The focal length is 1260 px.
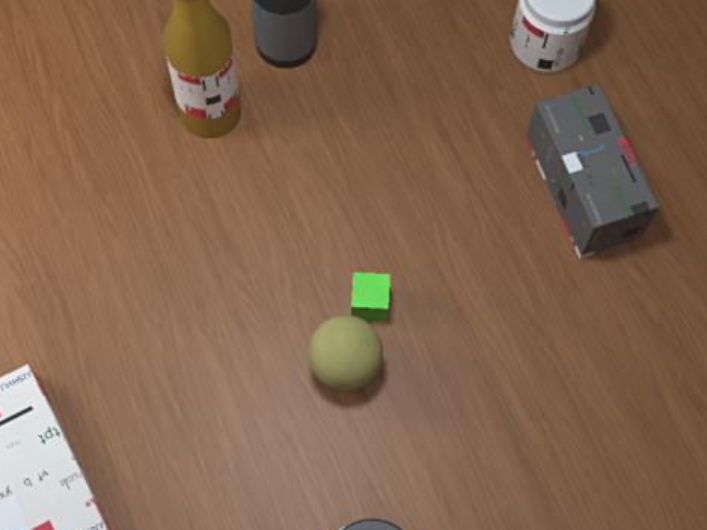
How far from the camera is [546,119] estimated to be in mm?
1164

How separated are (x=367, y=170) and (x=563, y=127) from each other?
0.641 feet

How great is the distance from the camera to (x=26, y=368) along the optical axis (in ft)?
3.638

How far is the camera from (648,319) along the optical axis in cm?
116.7

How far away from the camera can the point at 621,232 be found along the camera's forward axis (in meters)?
1.162

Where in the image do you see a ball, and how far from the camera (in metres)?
(345,353), 1.082 metres

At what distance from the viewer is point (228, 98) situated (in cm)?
118.0

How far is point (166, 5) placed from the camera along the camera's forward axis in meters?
1.290

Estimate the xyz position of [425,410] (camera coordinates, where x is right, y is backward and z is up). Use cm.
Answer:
(6.5, -113.1, -13.1)

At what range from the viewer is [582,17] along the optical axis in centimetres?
118.6

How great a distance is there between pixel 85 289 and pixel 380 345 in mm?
283

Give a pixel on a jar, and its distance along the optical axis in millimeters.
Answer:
(553, 17), 1181 millimeters

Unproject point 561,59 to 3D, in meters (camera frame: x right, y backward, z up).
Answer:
(0.208, -1.242, 0.206)

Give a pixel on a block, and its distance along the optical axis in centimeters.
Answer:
[370, 295], 113.7 centimeters

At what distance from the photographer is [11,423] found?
109.0 centimetres

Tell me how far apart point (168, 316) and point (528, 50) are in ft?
1.441
